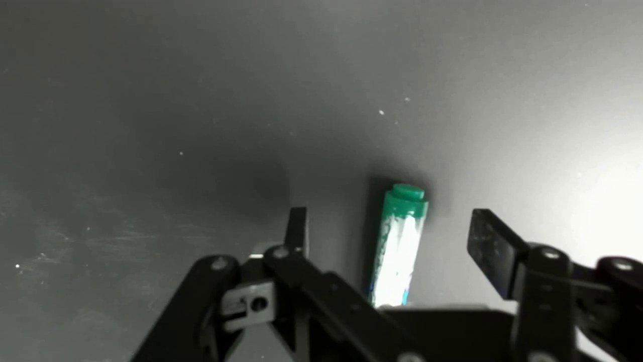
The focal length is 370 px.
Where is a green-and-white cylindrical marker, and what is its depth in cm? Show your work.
Position in the image: (399, 241)
Endpoints: (377, 243), (417, 249)
Apparent size = √((417 - 377)² + (249 - 243)²) = 40 px
Actual size ≈ 1.8 cm
Distance = focal length · actual size / apparent size = 370 · 1.8 / 40 = 16.6 cm
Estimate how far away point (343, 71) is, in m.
0.169
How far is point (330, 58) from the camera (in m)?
0.168
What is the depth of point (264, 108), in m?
0.172
